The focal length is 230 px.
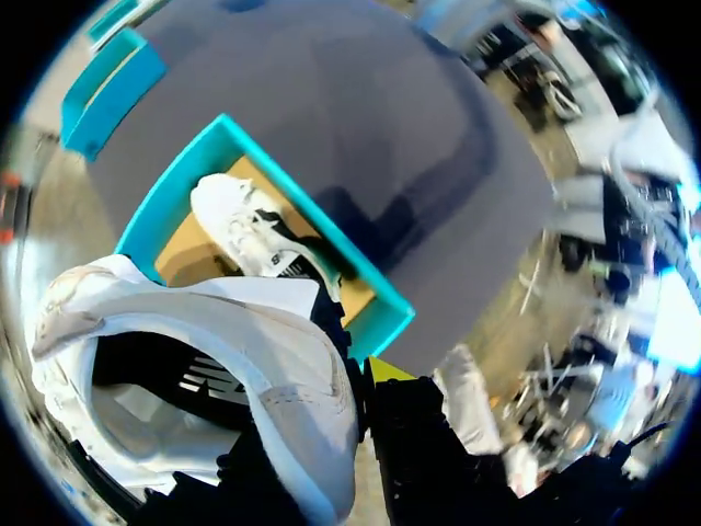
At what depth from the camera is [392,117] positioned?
1.294ft

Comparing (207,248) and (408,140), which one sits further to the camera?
(408,140)

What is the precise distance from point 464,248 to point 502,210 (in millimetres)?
159

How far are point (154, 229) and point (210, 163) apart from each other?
141mm

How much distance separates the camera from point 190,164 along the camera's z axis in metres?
0.242

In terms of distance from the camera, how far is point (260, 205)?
30.9 cm

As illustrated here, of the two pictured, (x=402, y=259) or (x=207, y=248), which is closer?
(x=207, y=248)

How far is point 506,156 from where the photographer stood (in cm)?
45.4

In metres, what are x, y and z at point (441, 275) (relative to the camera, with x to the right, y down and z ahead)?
(0.190, 0.015, 0.447)

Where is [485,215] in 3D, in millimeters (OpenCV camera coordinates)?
(314, -121, 455)

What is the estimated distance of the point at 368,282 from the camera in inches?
14.48

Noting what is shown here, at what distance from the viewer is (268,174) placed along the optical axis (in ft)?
1.015

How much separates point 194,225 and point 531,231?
0.803 m

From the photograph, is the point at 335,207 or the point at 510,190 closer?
the point at 335,207

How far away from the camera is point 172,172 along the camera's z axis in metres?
0.220

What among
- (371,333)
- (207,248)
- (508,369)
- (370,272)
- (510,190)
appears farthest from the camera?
(508,369)

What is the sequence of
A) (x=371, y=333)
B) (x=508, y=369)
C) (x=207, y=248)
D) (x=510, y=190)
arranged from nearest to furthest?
(x=371, y=333) → (x=207, y=248) → (x=510, y=190) → (x=508, y=369)

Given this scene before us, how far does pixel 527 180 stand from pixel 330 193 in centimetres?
55.5

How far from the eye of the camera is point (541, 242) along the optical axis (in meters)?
1.466

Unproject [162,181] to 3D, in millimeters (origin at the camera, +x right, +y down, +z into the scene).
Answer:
(-244, -114, 214)

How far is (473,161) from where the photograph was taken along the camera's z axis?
43.7cm

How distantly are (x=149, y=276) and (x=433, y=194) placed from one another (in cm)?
56.7

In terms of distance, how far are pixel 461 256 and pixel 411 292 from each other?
0.139 meters
